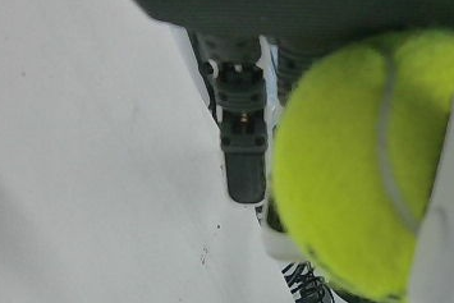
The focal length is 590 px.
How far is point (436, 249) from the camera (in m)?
0.088
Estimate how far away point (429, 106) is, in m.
0.099
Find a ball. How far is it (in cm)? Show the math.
Position in the image: (356, 174)
Endpoints: (327, 280), (382, 35)
Span in the image = √((382 - 327)² + (280 - 35)²) = 251 px
Physical span ≈ 4.6 cm
Distance = focal length · physical span / span in the image = 590 · 4.6 / 251 = 10.8 cm
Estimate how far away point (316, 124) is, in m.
0.105
